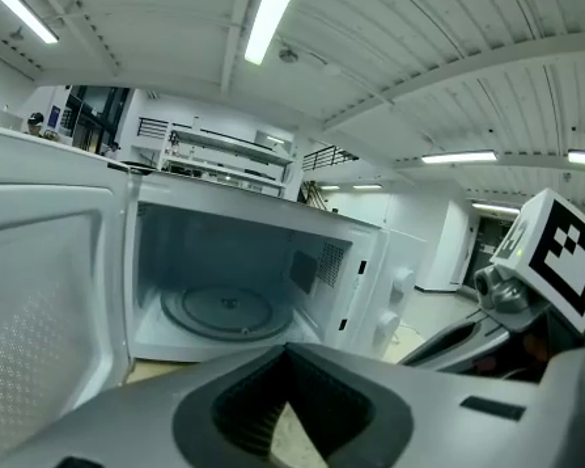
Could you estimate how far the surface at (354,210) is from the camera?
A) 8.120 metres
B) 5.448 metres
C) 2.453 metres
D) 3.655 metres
B) 5.448 metres
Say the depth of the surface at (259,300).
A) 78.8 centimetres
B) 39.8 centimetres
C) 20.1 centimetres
B) 39.8 centimetres
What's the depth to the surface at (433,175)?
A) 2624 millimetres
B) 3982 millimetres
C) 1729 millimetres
B) 3982 millimetres
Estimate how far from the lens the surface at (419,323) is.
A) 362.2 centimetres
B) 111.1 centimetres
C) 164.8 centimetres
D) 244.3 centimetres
D) 244.3 centimetres
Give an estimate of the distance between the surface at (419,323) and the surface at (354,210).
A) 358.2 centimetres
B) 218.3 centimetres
A) 358.2 centimetres
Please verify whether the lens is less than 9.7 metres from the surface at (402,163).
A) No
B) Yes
B) Yes
